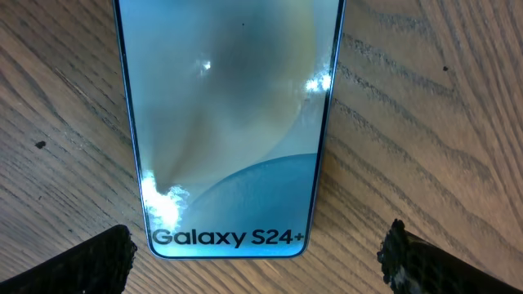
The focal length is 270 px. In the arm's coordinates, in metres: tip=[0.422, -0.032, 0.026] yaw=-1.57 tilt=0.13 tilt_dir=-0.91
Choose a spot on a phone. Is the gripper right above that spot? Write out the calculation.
Phone: at (230, 60)
Spot straight below the gripper: (254, 204)
Error right in the picture ≈ -0.009 m
Error up in the picture ≈ 0.060 m
Picture right, in the arm's axes = (cos(yaw), sin(yaw)) = (cos(-1.57), sin(-1.57)) = (0.001, -1.000)
Picture up, in the arm's axes = (-sin(yaw), cos(yaw)) = (1.000, 0.001)
Move = error right × picture right + error up × picture up = -0.009 × (0.001, -1.000) + 0.060 × (1.000, 0.001) = (0.060, 0.009) m
Target = tip + move = (0.422, -0.032) + (0.060, 0.009) = (0.482, -0.023) m
Distance to move = √(0.060² + 0.009²) = 0.061 m
Lined up (within 0.02 m)? 0.061 ≥ 0.02, so no
